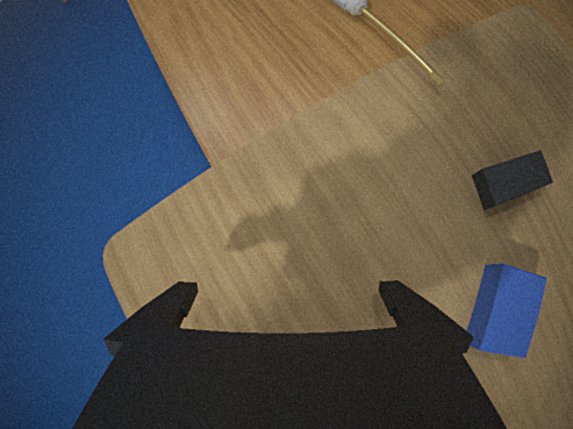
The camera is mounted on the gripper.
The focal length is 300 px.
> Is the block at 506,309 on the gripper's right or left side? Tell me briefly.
Going by the photo, right.
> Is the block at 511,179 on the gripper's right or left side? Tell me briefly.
Going by the photo, right.
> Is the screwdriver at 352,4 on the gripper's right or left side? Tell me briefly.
Going by the photo, right.
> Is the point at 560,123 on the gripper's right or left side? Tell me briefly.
Going by the photo, right.
